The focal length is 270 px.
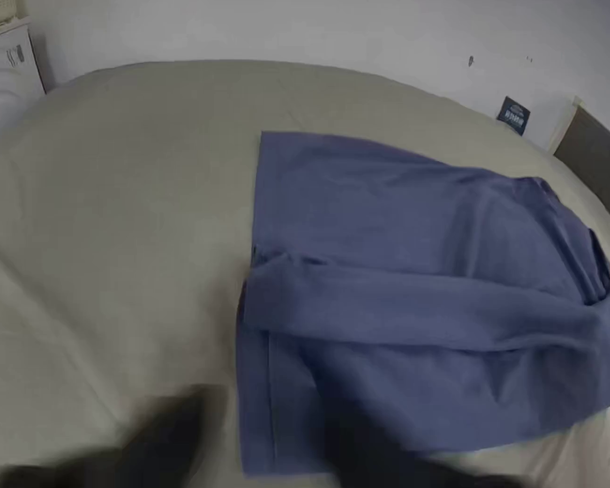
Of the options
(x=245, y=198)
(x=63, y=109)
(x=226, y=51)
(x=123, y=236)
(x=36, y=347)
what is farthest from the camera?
(x=226, y=51)

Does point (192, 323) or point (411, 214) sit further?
point (411, 214)

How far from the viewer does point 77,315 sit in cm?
13.2

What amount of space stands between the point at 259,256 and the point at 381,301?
0.09 metres

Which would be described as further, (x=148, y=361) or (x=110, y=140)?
(x=110, y=140)

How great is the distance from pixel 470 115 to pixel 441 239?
2.484ft

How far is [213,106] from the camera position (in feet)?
1.19

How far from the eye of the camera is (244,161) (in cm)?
26.1

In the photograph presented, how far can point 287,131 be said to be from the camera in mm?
324

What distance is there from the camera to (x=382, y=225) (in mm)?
227

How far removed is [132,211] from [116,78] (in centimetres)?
65.7

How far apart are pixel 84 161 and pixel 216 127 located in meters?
0.17

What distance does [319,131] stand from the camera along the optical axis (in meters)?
0.34

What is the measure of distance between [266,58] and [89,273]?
0.90 m

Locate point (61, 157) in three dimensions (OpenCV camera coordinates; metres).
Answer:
(-0.319, -0.133, 0.244)

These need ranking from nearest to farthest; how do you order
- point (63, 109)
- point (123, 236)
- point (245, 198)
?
1. point (123, 236)
2. point (245, 198)
3. point (63, 109)

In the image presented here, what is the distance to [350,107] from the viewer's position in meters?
0.43

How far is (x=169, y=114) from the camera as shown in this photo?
0.33 m

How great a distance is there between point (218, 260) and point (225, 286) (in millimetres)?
21

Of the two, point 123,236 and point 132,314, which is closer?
point 132,314

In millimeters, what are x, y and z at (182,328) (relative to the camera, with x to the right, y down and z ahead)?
(-75, 51, 145)

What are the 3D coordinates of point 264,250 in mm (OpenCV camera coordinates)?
(-29, 5, 191)

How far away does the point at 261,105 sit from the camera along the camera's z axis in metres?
0.38
